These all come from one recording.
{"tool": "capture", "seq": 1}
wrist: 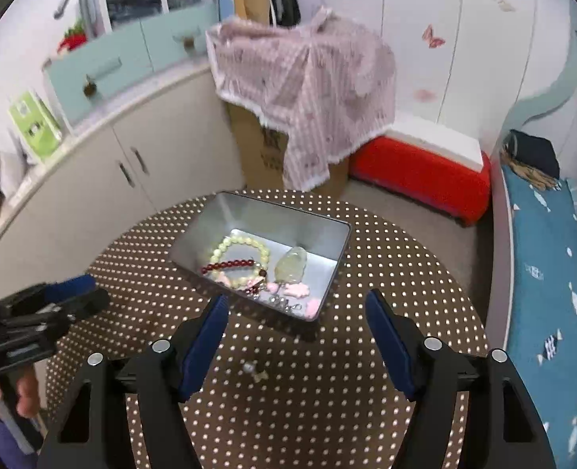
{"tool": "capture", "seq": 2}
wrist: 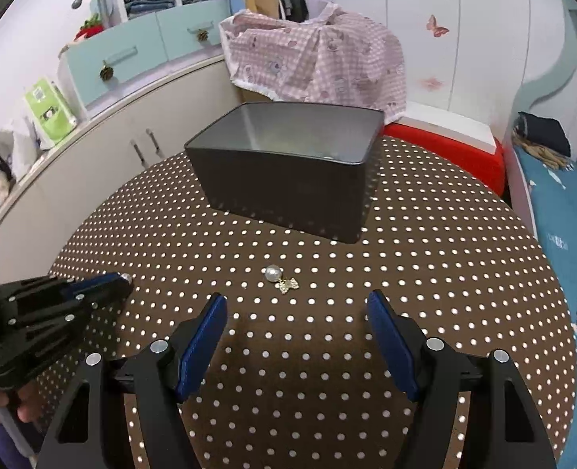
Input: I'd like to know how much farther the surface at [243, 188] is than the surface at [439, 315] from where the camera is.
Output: approx. 5.5 centimeters
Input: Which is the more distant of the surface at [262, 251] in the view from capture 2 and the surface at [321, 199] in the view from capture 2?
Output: the surface at [262, 251] in the view from capture 2
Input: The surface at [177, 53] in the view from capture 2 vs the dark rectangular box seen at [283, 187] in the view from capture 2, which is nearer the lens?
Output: the dark rectangular box seen at [283, 187] in the view from capture 2
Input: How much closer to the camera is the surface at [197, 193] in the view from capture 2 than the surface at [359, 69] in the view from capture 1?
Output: 55.5 centimeters
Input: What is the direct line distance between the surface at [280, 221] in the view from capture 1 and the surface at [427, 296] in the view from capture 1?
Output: approx. 17.7 centimeters
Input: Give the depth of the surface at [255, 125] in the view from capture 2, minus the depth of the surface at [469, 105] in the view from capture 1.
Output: -73.6 centimeters
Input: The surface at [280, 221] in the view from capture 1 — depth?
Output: approx. 24.8 centimeters
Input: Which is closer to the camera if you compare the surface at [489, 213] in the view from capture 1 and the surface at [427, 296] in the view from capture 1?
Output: the surface at [427, 296] in the view from capture 1
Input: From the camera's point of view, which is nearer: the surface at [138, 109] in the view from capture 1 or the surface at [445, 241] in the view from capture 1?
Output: the surface at [138, 109] in the view from capture 1
